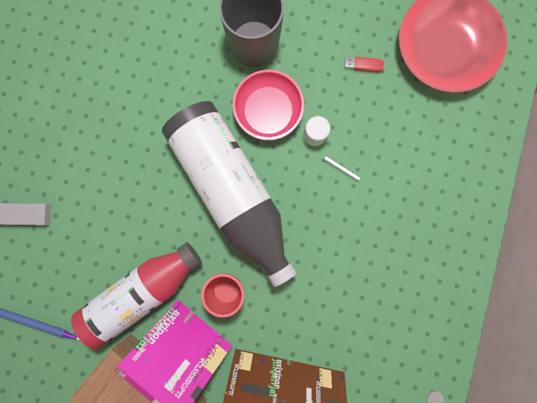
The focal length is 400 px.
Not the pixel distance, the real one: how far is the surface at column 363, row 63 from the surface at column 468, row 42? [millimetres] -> approx. 135 mm
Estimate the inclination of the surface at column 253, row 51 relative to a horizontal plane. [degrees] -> approx. 87°
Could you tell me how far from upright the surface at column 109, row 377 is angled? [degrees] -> approx. 90°
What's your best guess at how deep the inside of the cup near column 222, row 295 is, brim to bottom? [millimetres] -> approx. 42 mm
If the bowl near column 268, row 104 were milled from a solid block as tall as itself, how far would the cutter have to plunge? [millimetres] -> approx. 22 mm
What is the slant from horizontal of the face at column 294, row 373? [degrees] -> approx. 60°
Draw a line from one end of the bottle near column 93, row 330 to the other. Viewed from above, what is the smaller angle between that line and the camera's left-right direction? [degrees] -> approx. 36°
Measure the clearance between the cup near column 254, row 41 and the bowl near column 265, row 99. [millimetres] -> approx. 13 mm
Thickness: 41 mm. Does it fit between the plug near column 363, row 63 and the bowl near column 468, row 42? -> no
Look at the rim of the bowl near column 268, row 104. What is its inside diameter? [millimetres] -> approx. 78 mm
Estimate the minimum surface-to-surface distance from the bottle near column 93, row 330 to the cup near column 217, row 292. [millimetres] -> approx. 21 mm
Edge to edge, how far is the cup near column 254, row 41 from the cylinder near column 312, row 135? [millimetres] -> approx. 90 mm
